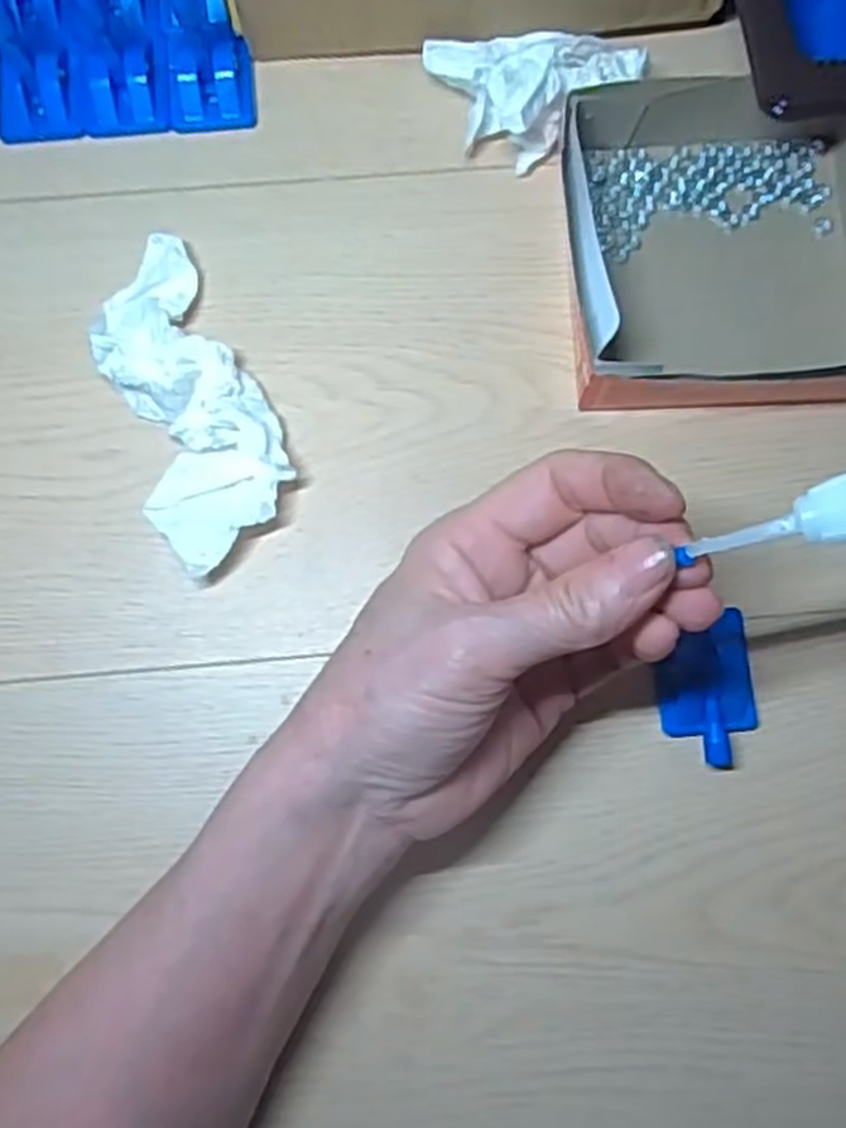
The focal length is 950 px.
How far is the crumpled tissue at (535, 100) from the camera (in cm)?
37.7
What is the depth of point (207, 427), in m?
0.35
